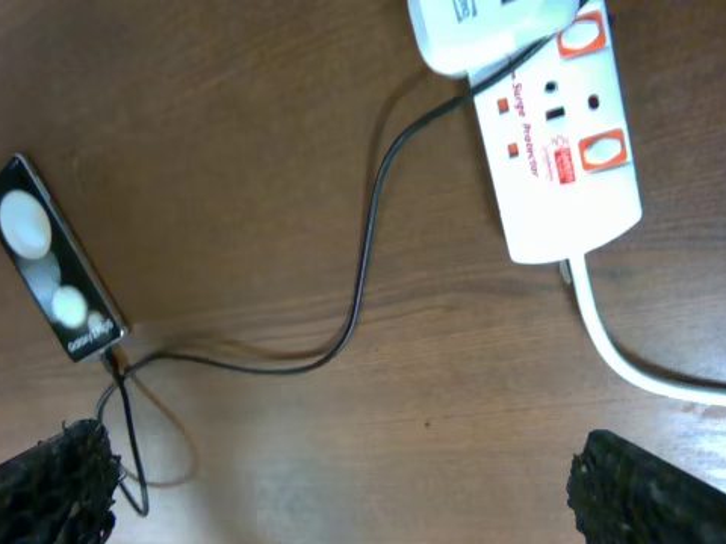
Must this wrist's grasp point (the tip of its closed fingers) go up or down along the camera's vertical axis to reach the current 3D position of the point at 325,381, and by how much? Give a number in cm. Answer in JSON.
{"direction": "down", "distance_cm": 4.3}

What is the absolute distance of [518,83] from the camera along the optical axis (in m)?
0.24

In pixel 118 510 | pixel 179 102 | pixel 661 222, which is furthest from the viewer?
pixel 118 510

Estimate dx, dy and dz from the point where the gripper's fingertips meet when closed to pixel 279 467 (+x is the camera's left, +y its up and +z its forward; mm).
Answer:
(63, -118, 286)

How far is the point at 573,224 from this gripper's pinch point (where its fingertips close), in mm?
197

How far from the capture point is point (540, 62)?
233mm

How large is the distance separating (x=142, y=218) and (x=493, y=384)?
274 mm

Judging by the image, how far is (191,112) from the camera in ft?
1.07

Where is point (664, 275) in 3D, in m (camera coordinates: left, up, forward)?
(-0.161, -0.002, 0.266)

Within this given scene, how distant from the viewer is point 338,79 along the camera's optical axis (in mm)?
291

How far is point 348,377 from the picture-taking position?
1.117 feet

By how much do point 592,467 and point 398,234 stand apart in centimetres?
22.1

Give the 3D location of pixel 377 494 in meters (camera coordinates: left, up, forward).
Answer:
(-0.010, -0.163, 0.359)

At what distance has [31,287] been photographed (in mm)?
403

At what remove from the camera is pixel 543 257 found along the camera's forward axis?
0.849 feet

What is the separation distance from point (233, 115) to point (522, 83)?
180 mm

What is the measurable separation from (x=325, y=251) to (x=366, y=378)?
9.2 centimetres

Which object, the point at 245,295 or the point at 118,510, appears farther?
the point at 118,510

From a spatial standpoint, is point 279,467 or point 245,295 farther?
point 279,467

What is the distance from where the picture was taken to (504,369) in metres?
0.30

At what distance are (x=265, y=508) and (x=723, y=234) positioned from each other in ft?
1.20

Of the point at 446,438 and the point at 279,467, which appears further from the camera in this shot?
the point at 279,467

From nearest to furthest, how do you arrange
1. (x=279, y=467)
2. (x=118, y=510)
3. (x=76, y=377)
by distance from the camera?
(x=279, y=467), (x=76, y=377), (x=118, y=510)

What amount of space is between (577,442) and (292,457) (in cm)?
20.1

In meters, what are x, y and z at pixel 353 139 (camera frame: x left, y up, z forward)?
(0.006, 0.080, 0.297)

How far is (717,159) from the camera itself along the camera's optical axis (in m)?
0.25

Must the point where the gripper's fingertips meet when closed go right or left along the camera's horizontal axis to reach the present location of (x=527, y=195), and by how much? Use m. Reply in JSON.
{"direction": "right", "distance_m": 0.086}
